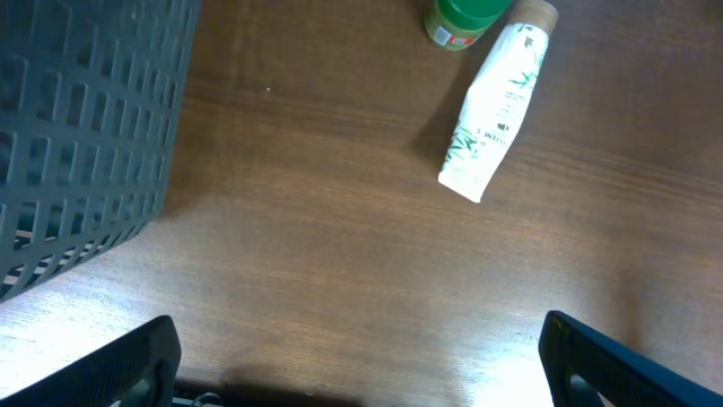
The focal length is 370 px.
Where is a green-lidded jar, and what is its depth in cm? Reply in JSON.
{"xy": [460, 18], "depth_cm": 34.4}
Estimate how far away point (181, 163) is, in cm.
41.4
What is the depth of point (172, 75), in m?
0.357
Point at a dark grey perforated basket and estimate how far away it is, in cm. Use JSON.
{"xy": [96, 54], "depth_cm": 23.0}
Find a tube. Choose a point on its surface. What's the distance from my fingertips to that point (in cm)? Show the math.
Where the fingertips would meet: pixel (359, 334), depth ≈ 9.5 cm
Tube: pixel (498, 97), depth ≈ 38.9 cm
Forward = object depth - fingertip depth = 38.9 - 9.5 = 29.4 cm
Right of the fingertips ≈ 14.5 cm
Down from the fingertips ≈ -14.7 cm
Distance = √(forward² + right² + down²) = √(29.4² + 14.5² + (-14.7)²) = 35.9 cm
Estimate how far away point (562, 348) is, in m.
0.086
